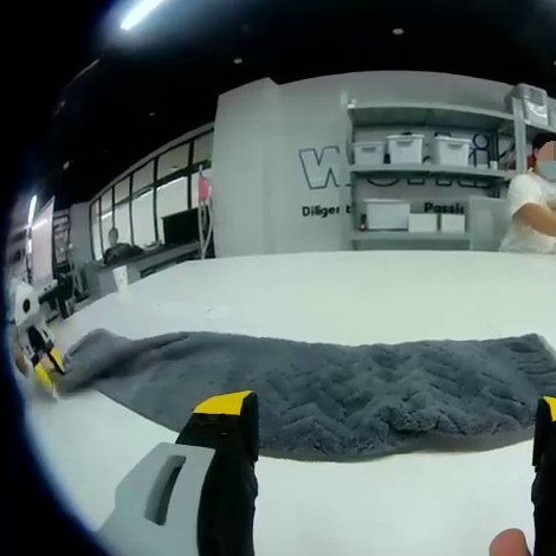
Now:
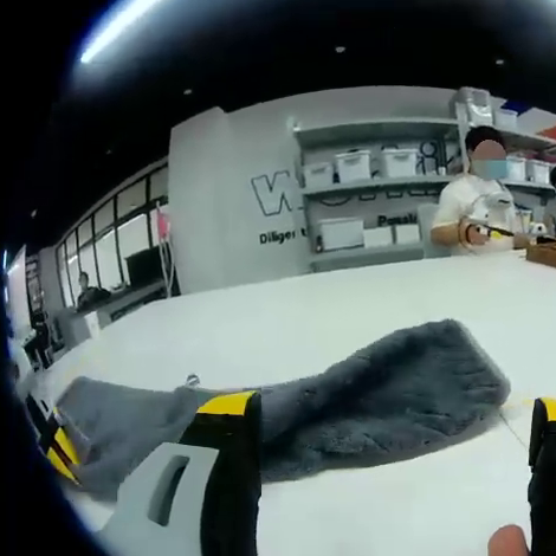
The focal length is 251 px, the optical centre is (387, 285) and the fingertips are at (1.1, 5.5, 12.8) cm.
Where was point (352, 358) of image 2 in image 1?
[413, 345]
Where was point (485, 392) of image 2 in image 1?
out of view
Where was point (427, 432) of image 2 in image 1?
[501, 417]
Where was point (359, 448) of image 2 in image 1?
[431, 425]
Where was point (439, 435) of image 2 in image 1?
[511, 422]
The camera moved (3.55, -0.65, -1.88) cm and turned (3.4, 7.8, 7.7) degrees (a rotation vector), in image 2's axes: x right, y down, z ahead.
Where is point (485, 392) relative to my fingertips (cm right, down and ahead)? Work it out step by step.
Match in image 1: out of view, so can't triangulate
Estimated depth ≈ 18.7 cm
Right of the camera ≈ 8.3 cm
Down from the camera ≈ 9.0 cm
Offset = (right, down, depth) - fingertips = (8.3, 9.0, 18.7) - (1.1, 5.5, 12.8) = (7.2, 3.5, 5.9) cm
Between the fingers? no
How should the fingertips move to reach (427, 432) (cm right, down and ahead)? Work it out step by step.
Match in image 1: (501, 417)
Lens distortion: too large to triangulate
Estimated depth ≈ 17.2 cm
Right of the camera ≈ 3.2 cm
Down from the camera ≈ 11.6 cm
Offset = (right, down, depth) - fingertips = (3.2, 11.6, 17.2) - (1.1, 5.5, 12.8) = (2.1, 6.1, 4.4) cm
Between the fingers? no
